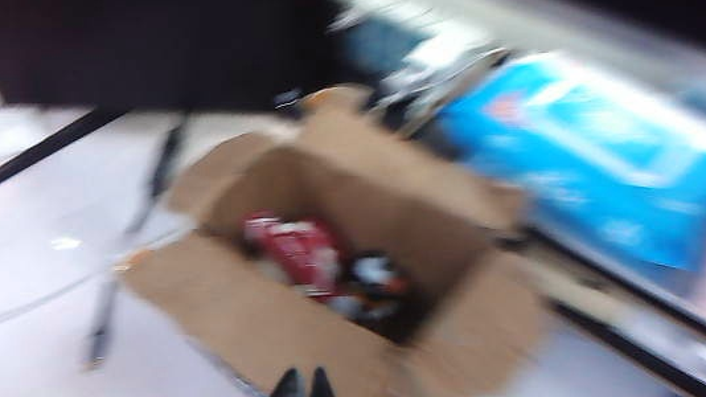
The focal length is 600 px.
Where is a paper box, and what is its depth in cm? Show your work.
Position in the image: (389, 196)
Endpoints: (174, 189), (527, 354)
Apparent size = √((527 − 174)² + (354 − 189)²) = 390 px
True size ≈ 28.2 cm
Depth = focal length × true size ÷ apparent size = 600 × 28.2 ÷ 390 = 43.4 cm
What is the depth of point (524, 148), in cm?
45.4
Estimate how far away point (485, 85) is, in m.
0.50
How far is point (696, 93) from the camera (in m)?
0.48
